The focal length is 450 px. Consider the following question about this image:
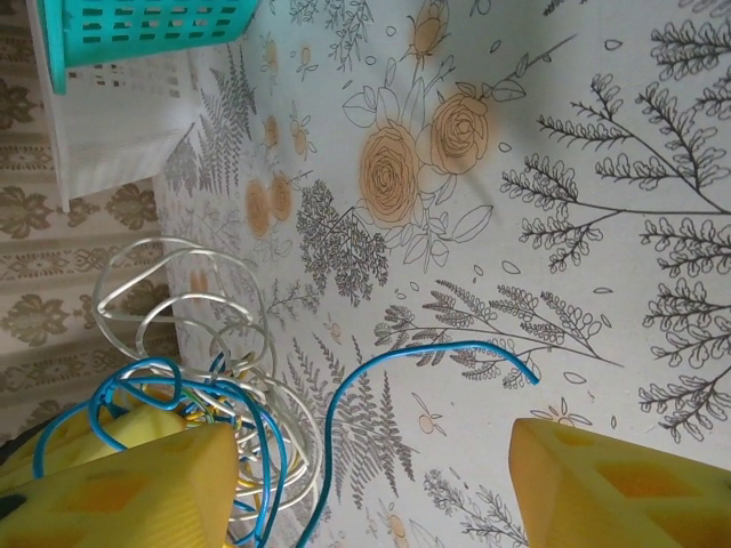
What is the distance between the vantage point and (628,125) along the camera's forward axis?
0.345ft

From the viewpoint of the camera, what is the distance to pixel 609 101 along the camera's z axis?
10.8 centimetres

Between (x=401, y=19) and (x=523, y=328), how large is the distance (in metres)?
0.119

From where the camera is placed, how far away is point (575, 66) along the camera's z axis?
114mm

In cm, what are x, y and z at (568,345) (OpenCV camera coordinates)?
(5.7, 2.0, 12.6)

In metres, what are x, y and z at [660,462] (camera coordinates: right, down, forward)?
(0.047, 0.030, 0.070)

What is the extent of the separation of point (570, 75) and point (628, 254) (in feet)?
0.159

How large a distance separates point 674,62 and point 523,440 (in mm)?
87

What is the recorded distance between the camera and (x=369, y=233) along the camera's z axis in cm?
19.9

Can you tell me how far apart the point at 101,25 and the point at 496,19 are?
0.190 metres

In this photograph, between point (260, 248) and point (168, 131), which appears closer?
point (260, 248)

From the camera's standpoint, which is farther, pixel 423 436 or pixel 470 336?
pixel 423 436

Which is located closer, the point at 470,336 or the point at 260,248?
the point at 470,336

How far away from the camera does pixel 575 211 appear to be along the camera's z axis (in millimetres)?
119

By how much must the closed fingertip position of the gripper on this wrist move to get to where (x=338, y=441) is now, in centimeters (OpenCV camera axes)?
(-1.8, 5.9, 15.8)

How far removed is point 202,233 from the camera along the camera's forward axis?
421 mm

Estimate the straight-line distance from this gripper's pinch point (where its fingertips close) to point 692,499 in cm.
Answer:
5.4

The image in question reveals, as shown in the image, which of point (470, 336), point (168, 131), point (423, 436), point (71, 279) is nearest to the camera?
point (470, 336)

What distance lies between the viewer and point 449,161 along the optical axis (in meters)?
0.154

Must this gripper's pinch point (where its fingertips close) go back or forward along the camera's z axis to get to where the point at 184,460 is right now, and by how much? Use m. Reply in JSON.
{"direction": "back", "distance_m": 0.019}

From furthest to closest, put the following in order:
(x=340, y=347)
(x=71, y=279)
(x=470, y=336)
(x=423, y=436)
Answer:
1. (x=71, y=279)
2. (x=340, y=347)
3. (x=423, y=436)
4. (x=470, y=336)

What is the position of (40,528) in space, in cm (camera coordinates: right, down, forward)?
(-4.3, 3.4, 5.8)

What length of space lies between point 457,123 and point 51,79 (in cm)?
21.5

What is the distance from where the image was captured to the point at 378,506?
0.225 metres

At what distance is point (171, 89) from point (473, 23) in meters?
0.295

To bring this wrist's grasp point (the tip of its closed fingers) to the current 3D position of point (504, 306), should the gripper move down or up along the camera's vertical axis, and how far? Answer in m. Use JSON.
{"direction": "up", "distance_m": 0.025}

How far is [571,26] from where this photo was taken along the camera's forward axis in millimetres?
113
